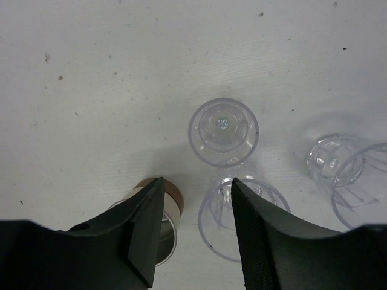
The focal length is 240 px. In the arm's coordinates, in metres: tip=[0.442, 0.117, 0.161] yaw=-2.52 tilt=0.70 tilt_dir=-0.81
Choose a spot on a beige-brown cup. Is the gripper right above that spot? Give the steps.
Beige-brown cup: at (174, 199)
Going straight down, the gripper lands at: (211, 142)
Error right in the picture ~ -0.038 m
Error up in the picture ~ -0.059 m
Picture right, in the arm's axes = (cos(yaw), sin(yaw)) = (cos(-2.52), sin(-2.52)) = (-0.813, -0.582)
Picture up, in the arm's axes = (-sin(yaw), cos(yaw)) = (0.582, -0.813)
Move = error right * picture right + error up * picture up = -0.038 * (-0.813, -0.582) + (-0.059) * (0.582, -0.813) = (-0.003, 0.070) m
Target = tip + move = (0.442, 0.117) + (-0.003, 0.070) = (0.439, 0.187) m
Length of the move = sqrt((-0.003)**2 + 0.070**2) = 0.070 m
Lined up (within 0.02 m)? 0.070 >= 0.02, so no
